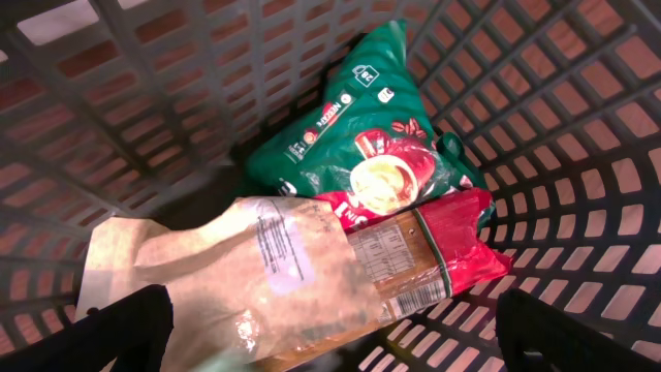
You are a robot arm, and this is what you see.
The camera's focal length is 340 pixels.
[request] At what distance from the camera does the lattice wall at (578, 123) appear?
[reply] 0.238 meters.
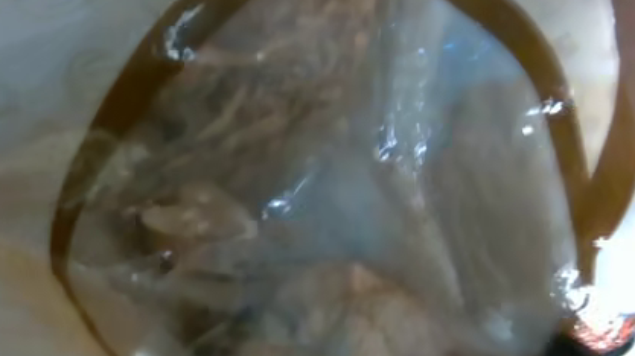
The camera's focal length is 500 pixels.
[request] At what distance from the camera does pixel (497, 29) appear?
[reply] 0.081 meters.
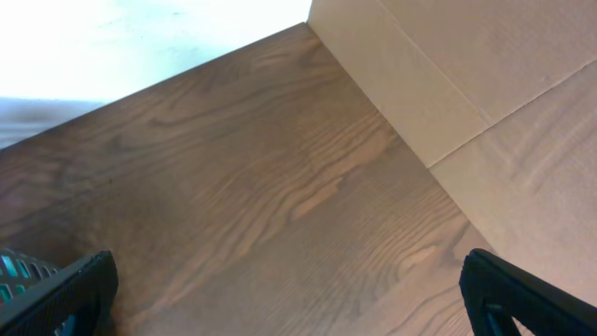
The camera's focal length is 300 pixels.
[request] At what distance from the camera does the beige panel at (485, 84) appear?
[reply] 0.409 meters.
